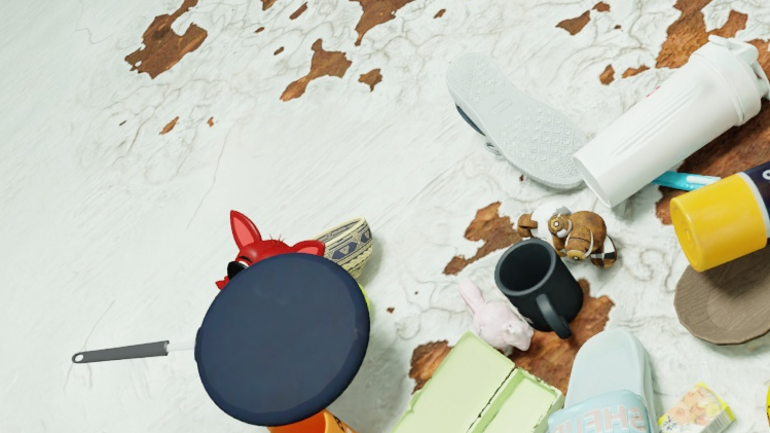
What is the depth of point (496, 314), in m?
1.00
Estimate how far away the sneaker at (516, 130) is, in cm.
115.2
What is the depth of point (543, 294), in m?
0.96
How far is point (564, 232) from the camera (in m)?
1.00
